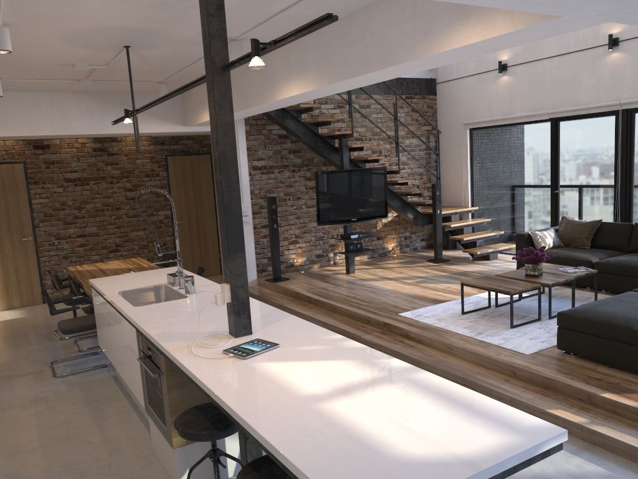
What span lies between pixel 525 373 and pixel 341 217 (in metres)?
4.04

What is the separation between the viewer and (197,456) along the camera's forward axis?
10.4 feet

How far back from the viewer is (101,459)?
361 cm

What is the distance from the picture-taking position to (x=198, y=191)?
9.39m

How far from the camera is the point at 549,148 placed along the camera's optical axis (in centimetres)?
795

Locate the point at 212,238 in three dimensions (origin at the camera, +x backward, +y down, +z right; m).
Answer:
(-9.60, -0.16, -1.86)

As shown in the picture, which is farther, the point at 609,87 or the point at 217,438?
the point at 609,87

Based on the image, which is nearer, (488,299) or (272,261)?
(488,299)

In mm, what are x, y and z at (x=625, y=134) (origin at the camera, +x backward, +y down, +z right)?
(-6954, -1428, 3855)

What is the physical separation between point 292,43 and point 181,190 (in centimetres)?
502

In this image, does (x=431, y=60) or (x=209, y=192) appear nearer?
(x=431, y=60)

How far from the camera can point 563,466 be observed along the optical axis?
319cm

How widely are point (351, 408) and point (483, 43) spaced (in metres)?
2.19

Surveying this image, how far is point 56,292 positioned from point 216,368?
6.83 meters

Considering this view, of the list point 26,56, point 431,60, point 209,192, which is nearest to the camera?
point 431,60

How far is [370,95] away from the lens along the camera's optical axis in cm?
773

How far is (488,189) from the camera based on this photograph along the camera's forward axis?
9.02m

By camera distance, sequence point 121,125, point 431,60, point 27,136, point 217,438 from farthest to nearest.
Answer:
1. point 121,125
2. point 27,136
3. point 431,60
4. point 217,438

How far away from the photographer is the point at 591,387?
376 cm

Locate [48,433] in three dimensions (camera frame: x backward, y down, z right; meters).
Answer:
(-4.03, 1.35, -1.97)

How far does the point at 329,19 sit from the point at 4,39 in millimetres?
2735

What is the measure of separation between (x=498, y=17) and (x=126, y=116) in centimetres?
289

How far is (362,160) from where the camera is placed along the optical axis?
831 cm
